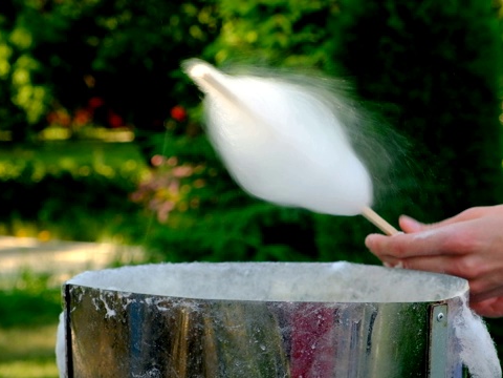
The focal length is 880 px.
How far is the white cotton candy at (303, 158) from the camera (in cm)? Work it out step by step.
Opposite edges: (183, 62), (398, 232)
Real span ≈ 45.6 cm
Span in the image = √((398 − 183)² + (232 − 62)²) = 274 px
Distance from the camera = focal length × real span / span in the image = 880 × 45.6 / 274 = 146.5 cm
